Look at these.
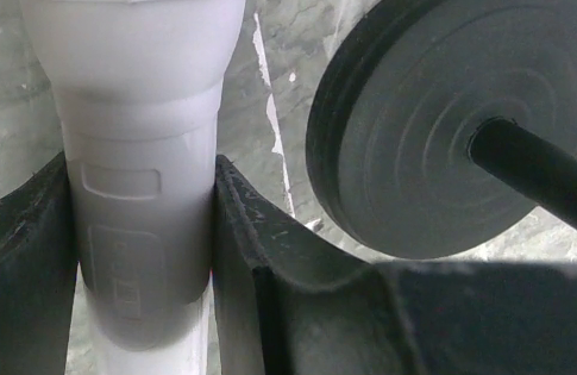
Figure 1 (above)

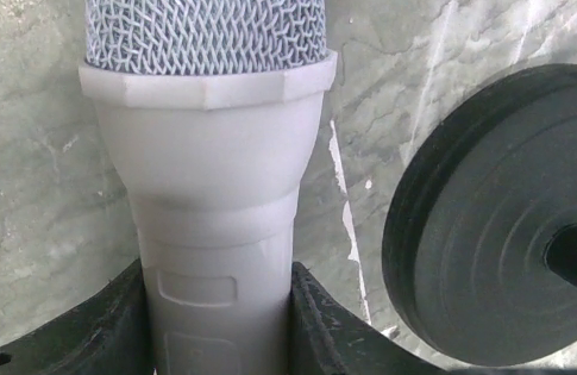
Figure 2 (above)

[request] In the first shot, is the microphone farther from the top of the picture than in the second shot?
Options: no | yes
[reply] no
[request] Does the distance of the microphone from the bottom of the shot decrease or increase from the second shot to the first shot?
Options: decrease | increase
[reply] increase
